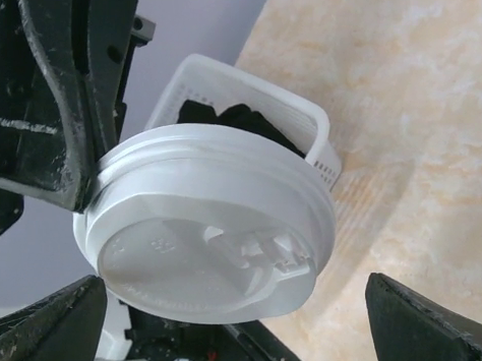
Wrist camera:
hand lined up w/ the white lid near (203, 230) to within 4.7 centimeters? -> yes
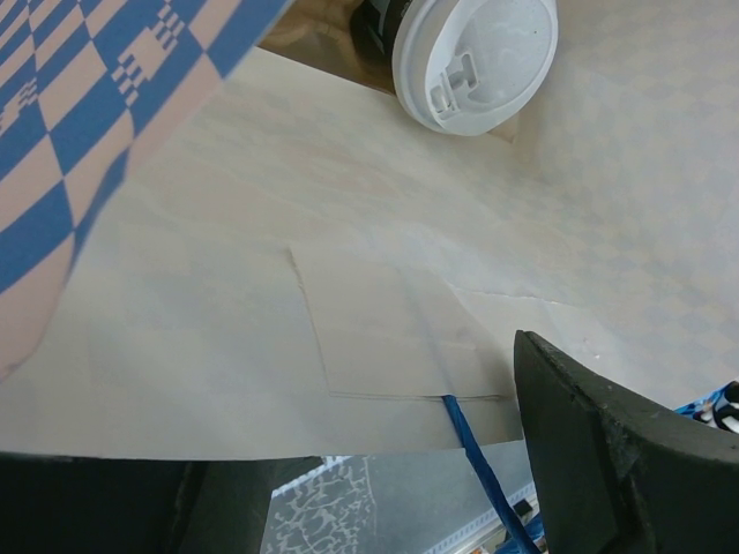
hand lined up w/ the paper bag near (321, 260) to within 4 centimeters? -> yes
